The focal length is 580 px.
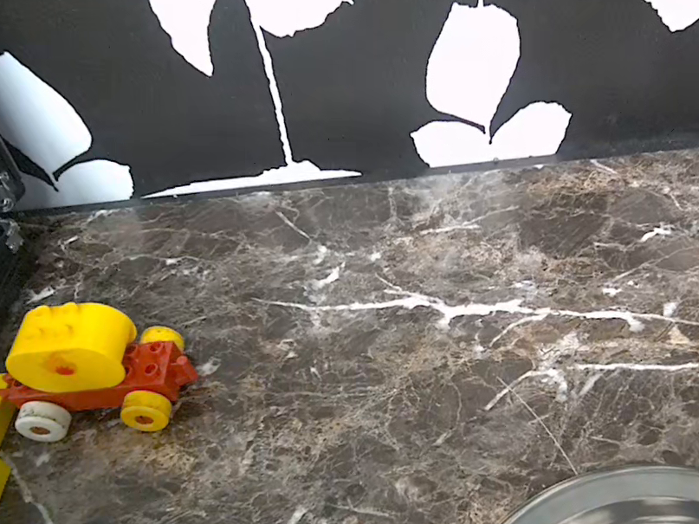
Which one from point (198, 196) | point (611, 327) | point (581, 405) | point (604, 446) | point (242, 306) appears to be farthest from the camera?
point (198, 196)

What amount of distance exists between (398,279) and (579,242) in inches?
5.65

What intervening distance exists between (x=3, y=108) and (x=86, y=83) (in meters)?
0.072

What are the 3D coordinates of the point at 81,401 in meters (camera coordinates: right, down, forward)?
(-0.161, 0.084, 0.389)

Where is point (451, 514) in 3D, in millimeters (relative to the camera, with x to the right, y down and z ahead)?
(59, 135, 313)

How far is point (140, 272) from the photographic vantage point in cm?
49.4

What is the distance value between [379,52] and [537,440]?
31.2cm

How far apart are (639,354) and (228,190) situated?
1.259 feet

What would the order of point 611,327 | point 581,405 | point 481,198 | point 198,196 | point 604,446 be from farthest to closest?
point 198,196
point 481,198
point 611,327
point 581,405
point 604,446

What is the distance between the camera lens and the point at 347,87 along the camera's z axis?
20.34 inches

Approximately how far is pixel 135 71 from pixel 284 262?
0.179 metres

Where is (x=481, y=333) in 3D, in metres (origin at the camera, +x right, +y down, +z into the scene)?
(0.094, 0.047, 0.396)

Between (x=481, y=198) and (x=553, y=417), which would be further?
(x=481, y=198)

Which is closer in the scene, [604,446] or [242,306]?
[604,446]

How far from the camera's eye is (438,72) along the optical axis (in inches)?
19.78

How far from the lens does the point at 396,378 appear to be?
383 mm

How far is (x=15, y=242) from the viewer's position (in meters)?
0.493

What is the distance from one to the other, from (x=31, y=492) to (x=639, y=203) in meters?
0.468

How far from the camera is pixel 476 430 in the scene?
0.346 m

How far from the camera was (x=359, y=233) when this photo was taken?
0.483 metres

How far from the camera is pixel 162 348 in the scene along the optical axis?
39.4 centimetres

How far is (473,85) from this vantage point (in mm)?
508
